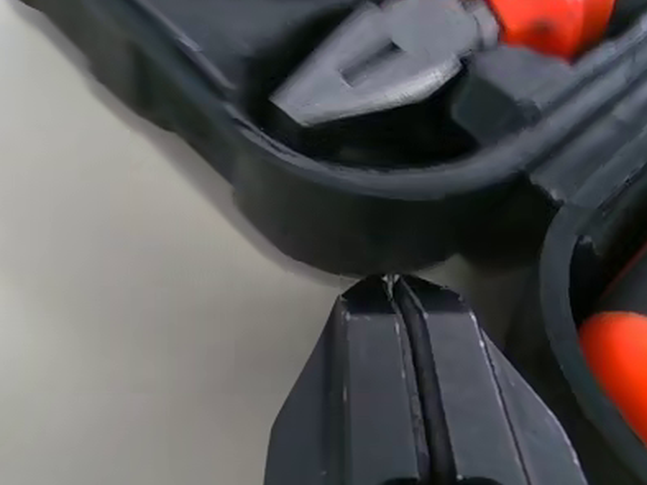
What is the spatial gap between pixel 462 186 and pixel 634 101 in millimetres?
42

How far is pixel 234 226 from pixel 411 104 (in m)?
0.041

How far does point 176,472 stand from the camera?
0.318 ft

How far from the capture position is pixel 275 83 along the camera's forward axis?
11.4 cm

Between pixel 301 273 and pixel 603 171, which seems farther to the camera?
pixel 301 273

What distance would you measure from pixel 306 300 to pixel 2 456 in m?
0.054

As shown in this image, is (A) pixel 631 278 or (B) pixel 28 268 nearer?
(A) pixel 631 278

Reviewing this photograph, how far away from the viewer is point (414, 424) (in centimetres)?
6.3

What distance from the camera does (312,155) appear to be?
0.109 metres

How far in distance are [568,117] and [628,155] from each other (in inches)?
0.44

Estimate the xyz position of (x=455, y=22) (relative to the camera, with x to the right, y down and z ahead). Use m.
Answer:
(0.025, -0.043, 0.126)

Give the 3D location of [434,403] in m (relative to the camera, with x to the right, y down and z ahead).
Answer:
(0.011, 0.017, 0.066)

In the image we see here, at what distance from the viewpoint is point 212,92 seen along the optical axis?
0.332 ft

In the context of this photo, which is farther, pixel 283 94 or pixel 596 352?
pixel 283 94

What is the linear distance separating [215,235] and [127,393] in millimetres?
34

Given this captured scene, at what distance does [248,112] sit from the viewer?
104 mm

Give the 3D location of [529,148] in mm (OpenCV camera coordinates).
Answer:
(32, -14, 100)

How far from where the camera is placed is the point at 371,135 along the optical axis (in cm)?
11.3

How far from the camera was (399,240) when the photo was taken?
0.098m

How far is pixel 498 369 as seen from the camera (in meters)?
0.075

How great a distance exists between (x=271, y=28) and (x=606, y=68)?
0.060 metres
